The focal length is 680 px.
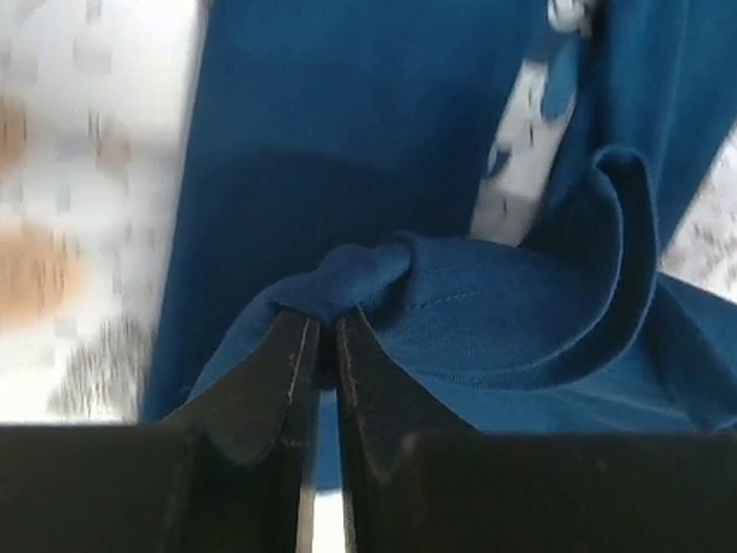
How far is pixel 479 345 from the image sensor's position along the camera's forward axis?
6.95 inches

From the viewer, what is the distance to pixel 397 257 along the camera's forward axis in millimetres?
165

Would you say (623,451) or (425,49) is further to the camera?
(425,49)

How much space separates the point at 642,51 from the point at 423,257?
118 millimetres

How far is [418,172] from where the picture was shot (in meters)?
0.21

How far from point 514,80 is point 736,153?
0.451ft

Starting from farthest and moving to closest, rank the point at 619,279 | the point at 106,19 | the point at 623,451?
the point at 619,279 > the point at 106,19 > the point at 623,451

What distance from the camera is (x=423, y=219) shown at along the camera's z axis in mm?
214

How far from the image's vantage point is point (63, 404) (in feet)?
0.66

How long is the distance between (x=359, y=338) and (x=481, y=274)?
6.8 cm

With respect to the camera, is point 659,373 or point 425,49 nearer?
point 425,49

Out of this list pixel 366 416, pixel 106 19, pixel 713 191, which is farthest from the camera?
pixel 713 191

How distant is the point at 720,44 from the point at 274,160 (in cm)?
17.2

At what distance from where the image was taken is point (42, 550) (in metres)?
0.03

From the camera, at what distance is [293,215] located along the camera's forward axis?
19.3 cm

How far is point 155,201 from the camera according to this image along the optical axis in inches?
7.16

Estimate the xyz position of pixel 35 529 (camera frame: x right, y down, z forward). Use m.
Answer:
(-0.015, 0.011, 0.030)

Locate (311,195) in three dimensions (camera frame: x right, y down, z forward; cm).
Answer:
(-1.6, -2.3, 19.2)

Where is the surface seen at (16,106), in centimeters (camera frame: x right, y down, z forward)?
(-8.3, -4.0, 15.3)

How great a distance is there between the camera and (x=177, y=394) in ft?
0.69

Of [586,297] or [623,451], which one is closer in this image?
[623,451]

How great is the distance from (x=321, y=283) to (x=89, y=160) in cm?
7.1

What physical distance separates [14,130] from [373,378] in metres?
0.11
